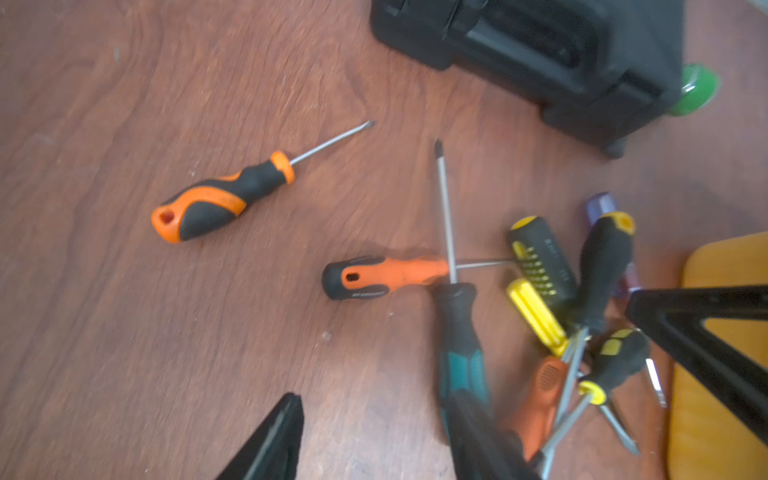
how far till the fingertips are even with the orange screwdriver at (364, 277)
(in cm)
7.3 cm
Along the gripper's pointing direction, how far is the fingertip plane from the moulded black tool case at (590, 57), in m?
0.170 m
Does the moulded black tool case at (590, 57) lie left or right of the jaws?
Right
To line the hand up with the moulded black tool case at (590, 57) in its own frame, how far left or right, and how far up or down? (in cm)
15.5 cm right; 11.5 cm up
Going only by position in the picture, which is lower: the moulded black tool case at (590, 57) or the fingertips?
The fingertips
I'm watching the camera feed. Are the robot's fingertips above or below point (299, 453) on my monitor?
Above
